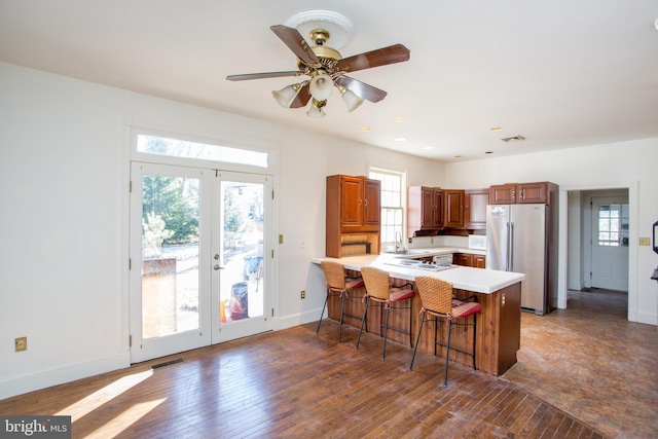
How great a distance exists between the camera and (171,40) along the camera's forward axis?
7.63 feet

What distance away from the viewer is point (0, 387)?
266 cm

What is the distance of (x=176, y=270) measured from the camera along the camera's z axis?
11.7ft

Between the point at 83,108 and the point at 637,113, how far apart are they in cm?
584

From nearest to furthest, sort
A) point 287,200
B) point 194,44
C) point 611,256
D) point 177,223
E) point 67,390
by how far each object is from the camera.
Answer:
point 194,44
point 67,390
point 177,223
point 287,200
point 611,256

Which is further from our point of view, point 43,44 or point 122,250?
point 122,250

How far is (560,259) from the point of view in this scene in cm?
569

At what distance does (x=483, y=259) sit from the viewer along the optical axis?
608 cm

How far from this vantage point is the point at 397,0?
187 cm

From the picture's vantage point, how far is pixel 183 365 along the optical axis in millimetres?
3309

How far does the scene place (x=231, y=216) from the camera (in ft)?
13.1

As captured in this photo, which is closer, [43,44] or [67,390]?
[43,44]

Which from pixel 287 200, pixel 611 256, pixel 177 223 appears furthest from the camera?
pixel 611 256

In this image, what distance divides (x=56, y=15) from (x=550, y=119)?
4822mm

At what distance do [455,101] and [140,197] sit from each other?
341 cm

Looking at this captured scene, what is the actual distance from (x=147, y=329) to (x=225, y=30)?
2948mm

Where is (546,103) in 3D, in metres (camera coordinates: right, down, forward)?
(2.29, -1.22, 3.46)

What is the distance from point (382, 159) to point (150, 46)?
415 centimetres

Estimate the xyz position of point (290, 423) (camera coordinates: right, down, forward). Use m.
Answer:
(-0.28, 1.49, 2.40)

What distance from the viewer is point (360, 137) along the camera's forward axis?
5020 millimetres

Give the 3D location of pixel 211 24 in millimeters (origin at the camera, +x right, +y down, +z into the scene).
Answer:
(-764, -1268, 2131)

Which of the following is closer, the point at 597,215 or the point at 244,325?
the point at 244,325

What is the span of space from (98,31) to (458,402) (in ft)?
12.6
